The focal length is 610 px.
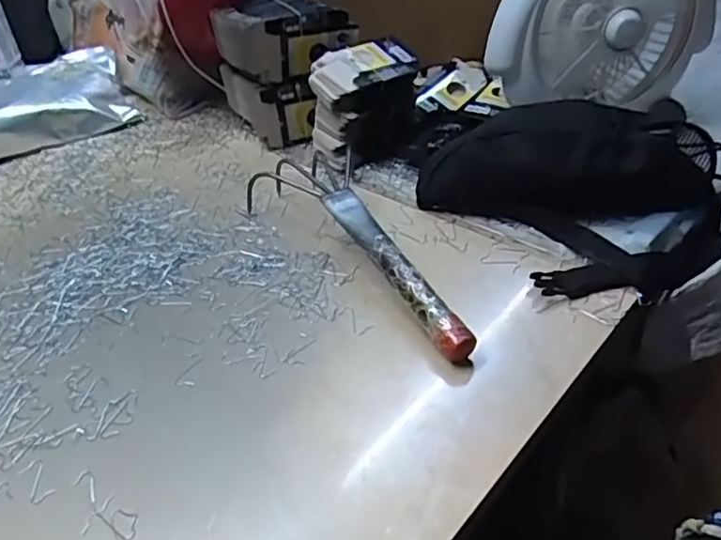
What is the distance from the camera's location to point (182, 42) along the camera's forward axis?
30.50 inches

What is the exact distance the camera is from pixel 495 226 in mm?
610

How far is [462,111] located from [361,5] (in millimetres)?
262

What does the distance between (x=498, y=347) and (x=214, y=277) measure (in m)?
0.27

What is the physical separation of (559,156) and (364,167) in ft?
0.71

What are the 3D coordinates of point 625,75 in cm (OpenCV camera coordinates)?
(32.5, -23.7, 76.9)

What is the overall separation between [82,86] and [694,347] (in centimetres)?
79.8

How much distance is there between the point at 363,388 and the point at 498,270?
0.18 m

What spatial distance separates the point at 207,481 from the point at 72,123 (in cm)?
57.4

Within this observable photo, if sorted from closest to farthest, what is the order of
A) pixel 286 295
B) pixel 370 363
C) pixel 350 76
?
pixel 370 363, pixel 286 295, pixel 350 76

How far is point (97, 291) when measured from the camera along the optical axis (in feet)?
1.82

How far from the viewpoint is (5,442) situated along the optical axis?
0.43 metres

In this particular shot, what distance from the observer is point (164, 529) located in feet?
1.23

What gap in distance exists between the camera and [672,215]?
588 mm

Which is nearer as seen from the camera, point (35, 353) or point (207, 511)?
point (207, 511)

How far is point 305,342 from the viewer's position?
0.49 meters

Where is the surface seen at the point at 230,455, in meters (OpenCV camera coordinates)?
(-0.091, 0.129, 0.416)

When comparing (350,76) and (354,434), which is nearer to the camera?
(354,434)

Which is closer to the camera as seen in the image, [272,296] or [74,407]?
[74,407]

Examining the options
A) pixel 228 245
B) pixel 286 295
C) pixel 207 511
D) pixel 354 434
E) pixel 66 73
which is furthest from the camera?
pixel 66 73

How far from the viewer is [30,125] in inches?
29.98

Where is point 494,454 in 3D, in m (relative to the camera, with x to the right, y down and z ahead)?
(0.090, 0.125, 0.411)

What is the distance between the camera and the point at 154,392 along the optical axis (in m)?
0.46
